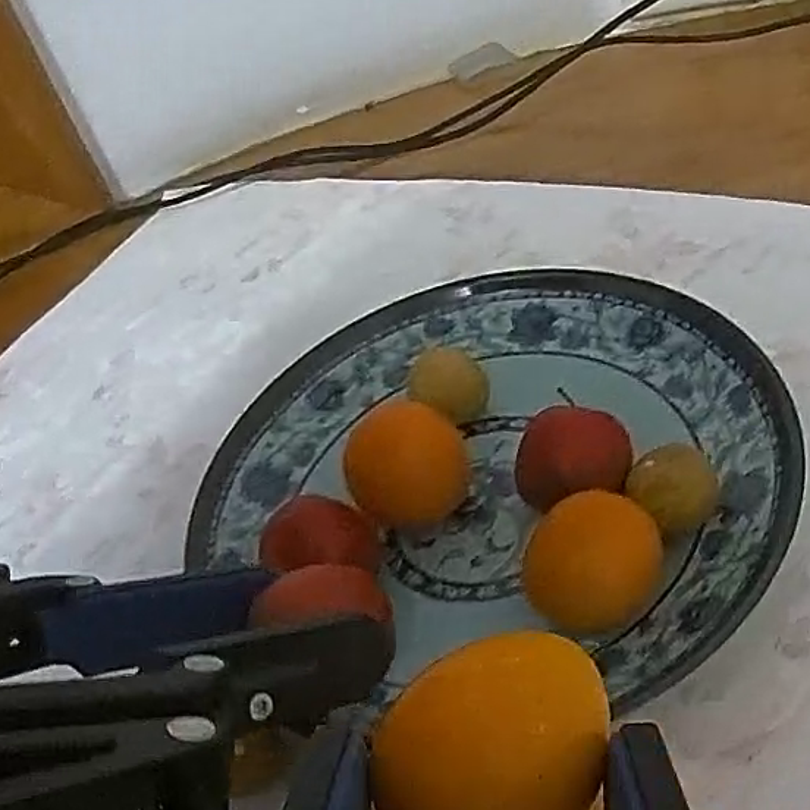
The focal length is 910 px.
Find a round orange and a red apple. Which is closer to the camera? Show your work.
Round orange: at (592, 562), depth ≈ 20.5 cm
Red apple: at (575, 451), depth ≈ 22.6 cm
Depths: 20.5 < 22.6
Answer: round orange
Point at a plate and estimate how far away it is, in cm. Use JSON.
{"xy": [656, 357], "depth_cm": 27.4}
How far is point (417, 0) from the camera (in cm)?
46.1
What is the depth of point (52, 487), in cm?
32.5
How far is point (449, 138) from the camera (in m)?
0.423
